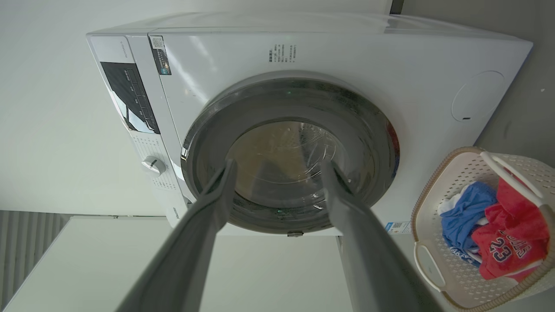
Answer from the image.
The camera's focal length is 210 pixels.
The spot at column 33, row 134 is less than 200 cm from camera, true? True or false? true
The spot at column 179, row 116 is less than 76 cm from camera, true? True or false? true
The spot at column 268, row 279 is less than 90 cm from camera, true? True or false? false
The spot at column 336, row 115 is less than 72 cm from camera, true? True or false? true
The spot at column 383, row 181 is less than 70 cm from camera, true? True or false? true
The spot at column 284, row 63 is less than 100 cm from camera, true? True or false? true
